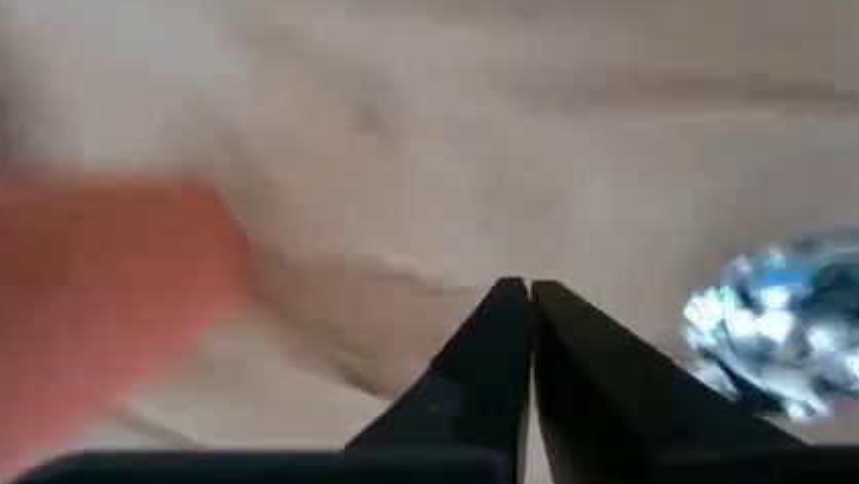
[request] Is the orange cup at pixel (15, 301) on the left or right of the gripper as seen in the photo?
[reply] left
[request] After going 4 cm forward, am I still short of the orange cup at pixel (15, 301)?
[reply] no
